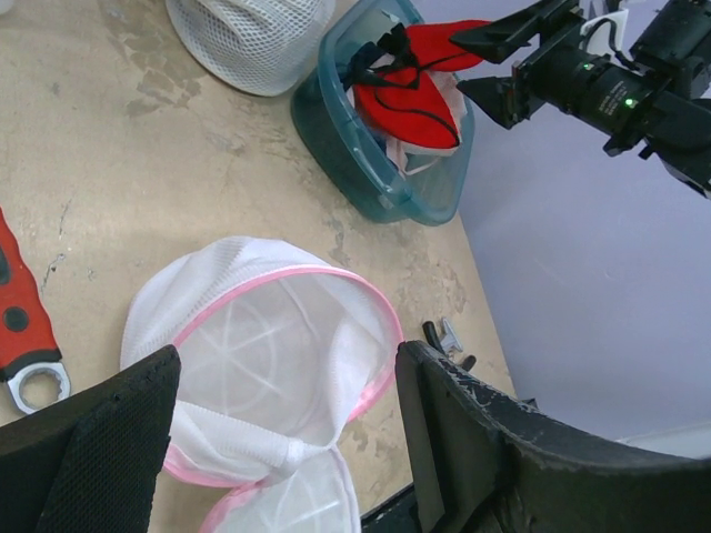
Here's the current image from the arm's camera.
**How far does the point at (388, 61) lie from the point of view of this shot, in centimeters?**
57.2cm

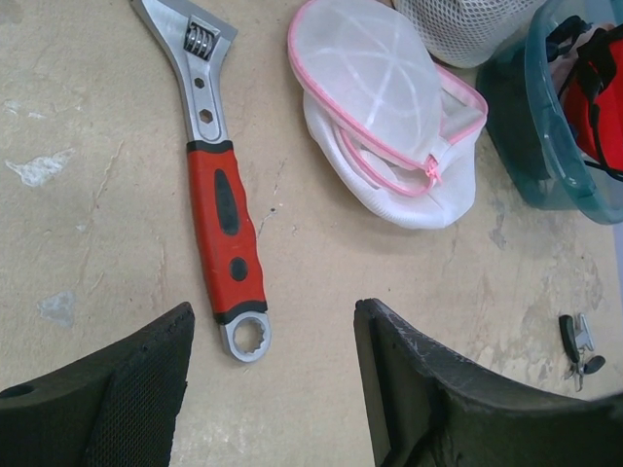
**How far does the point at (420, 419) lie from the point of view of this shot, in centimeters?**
8.7cm

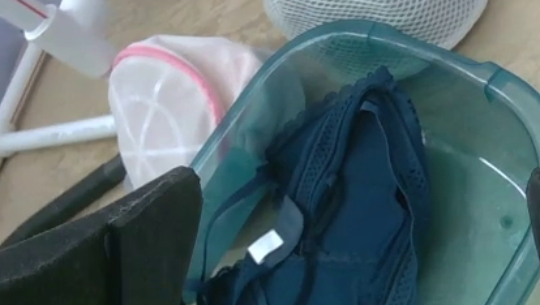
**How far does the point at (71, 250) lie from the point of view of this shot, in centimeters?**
9.7cm

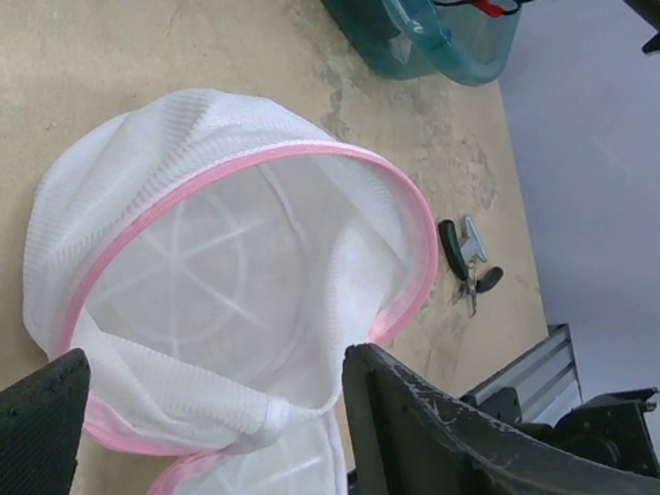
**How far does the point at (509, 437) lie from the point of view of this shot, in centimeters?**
9.3cm

